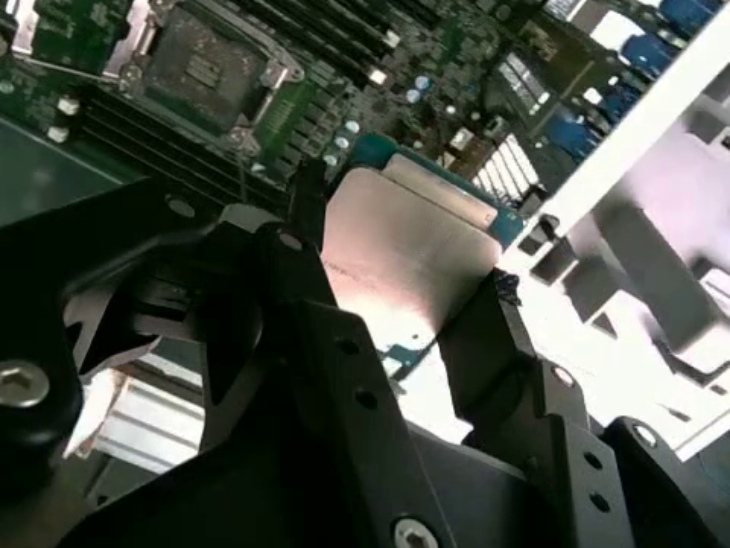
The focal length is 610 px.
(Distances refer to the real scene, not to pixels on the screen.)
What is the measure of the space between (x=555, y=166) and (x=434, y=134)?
0.116 meters

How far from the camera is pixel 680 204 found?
423mm

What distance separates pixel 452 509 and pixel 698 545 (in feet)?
0.142

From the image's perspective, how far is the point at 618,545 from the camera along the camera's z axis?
0.077 meters

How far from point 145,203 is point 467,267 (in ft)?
0.245

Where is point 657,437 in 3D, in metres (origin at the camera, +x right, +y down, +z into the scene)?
(0.055, 0.031, 0.114)

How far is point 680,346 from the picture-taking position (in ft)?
1.038

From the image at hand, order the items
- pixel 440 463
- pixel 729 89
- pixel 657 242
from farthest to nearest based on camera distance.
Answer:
pixel 657 242, pixel 729 89, pixel 440 463

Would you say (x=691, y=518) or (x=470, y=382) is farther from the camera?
(x=470, y=382)

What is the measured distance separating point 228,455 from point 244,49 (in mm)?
324

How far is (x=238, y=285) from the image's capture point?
0.344 feet

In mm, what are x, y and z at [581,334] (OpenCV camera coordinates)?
(177, 49, 495)

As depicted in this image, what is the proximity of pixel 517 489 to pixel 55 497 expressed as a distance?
2.39 inches

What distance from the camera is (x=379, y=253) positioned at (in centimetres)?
14.1

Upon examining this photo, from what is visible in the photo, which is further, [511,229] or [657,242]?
[657,242]

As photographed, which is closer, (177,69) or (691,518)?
(691,518)

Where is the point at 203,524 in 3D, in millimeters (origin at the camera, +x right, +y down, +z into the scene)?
(-17, 26, 62)

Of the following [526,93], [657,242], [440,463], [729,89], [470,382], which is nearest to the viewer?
[440,463]

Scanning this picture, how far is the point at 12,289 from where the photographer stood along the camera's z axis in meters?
0.072

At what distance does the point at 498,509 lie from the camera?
0.266 feet

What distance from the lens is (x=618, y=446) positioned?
0.109 metres

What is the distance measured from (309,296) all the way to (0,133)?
1.130ft

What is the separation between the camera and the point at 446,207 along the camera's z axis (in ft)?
0.448
